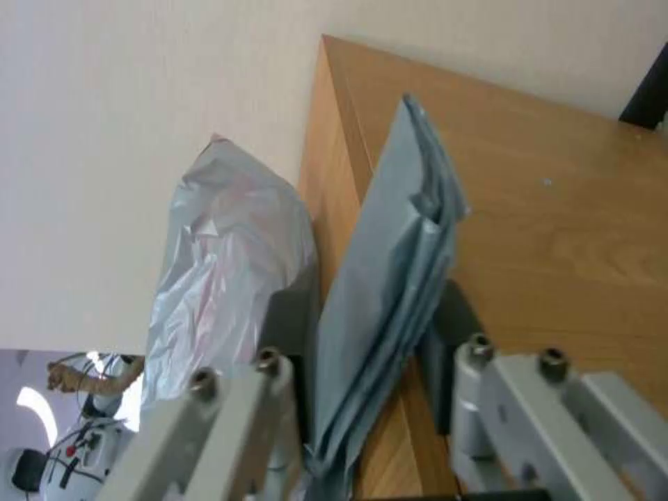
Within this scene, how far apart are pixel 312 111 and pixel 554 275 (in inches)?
10.12

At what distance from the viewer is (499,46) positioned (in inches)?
14.87

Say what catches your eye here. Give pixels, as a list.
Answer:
- bag [379,292]

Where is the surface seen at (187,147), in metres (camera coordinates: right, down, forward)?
(-0.166, -0.088, 0.380)

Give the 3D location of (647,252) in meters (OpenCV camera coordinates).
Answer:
(0.211, 0.001, 0.225)

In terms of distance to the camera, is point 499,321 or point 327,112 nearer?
point 499,321

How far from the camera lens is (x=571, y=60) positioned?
402mm

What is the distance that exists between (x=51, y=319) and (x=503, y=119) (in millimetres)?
598

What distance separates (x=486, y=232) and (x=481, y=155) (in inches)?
2.97

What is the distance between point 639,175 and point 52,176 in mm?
597

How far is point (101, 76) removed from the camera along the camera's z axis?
1.084 feet

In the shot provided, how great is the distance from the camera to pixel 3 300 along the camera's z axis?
1.440ft

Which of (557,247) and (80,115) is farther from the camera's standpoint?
(80,115)

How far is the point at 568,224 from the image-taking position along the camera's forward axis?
22.4 cm

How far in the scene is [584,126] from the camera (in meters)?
0.357

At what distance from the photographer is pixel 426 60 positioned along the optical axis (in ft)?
1.220

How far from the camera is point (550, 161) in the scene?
0.902ft

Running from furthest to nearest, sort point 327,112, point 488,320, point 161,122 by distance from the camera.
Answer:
point 161,122, point 327,112, point 488,320
